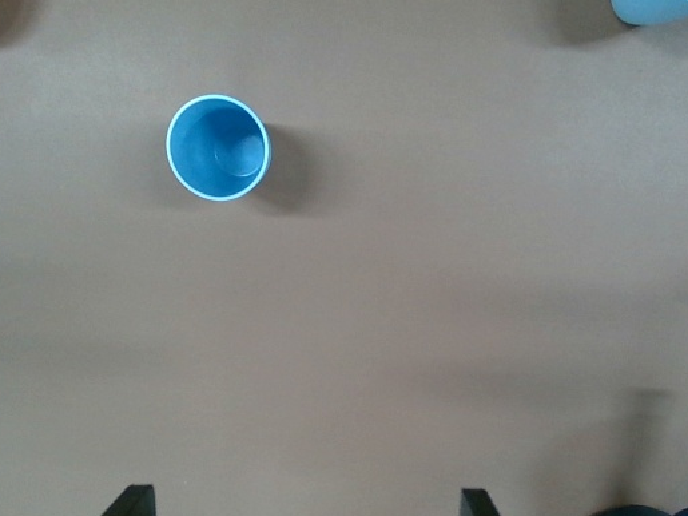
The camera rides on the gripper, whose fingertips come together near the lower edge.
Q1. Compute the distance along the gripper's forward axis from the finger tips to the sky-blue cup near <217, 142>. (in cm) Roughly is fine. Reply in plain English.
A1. The forward offset of the sky-blue cup near <217, 142> from the gripper's fingertips along the approach axis is 35 cm.

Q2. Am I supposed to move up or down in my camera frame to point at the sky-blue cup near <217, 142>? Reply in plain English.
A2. For the fingers to point right at the sky-blue cup near <217, 142>, the wrist-cam view says move up.

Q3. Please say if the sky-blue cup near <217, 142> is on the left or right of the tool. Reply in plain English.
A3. To grasp the sky-blue cup near <217, 142>, the jaws have to slide left.

